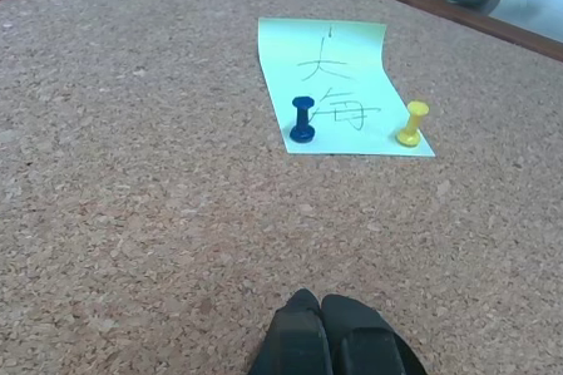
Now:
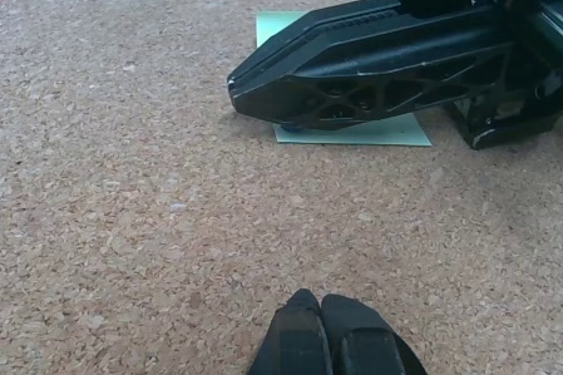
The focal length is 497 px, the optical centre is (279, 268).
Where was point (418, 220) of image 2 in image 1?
[426, 231]
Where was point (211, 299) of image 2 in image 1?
[221, 305]
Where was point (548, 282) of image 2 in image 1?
[554, 297]
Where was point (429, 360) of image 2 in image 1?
[438, 371]
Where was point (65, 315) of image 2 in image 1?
[76, 318]
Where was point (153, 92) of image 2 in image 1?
[163, 97]
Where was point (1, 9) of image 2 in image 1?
[12, 10]
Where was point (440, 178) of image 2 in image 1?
[447, 191]
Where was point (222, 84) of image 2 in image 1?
[232, 92]
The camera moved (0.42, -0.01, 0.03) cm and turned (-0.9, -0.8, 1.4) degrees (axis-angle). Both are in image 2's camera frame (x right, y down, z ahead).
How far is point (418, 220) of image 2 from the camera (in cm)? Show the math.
Same point in image 1: (426, 231)
Lens distortion: small
Corrected for the turn = (426, 231) rotated by (0.9, 0.8, -1.4) degrees = (433, 219)
Parallax in x = 433 − 418 = 15 px
Pixels from centre = 433 − 279 = 154 px
Depth = (focal length × move right − pixels from centre × move ahead) ÷ parallax = (497 × 0.42 − 154 × 0.03) ÷ 15 = (208.74 − 4.62) ÷ 15 = 204.12 ÷ 15 = 13.6 cm
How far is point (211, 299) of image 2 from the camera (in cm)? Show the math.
Same point in image 1: (221, 305)
Lens distortion: small
Corrected for the turn = (221, 305) rotated by (0.9, 0.8, -1.4) degrees = (229, 298)
Parallax in x = 229 − 211 = 18 px
Pixels from centre = 229 − 279 = -50 px
Depth = (focal length × move right − pixels from centre × move ahead) ÷ parallax = (497 × 0.42 − (-50) × 0.03) ÷ 18 = (208.74 − (-1.5)) ÷ 18 = 210.24 ÷ 18 = 11.7 cm
